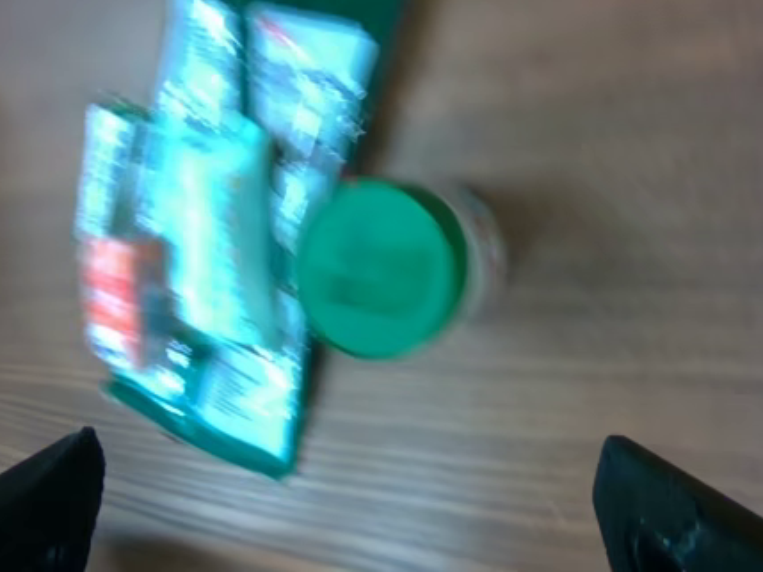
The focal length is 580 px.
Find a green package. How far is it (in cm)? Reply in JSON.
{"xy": [289, 4], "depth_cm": 27.4}
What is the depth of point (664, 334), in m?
0.24
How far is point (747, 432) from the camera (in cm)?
22.9
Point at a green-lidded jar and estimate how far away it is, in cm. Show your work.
Pixel: (402, 249)
Edge pixels: (401, 185), (401, 354)
Apparent size = 354 - 185 = 169 px
Actual size ~ 5.9 cm
Distance from the camera = focal length * actual size / apparent size = 580 * 5.9 / 169 = 20.2 cm
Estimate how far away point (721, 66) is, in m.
0.22
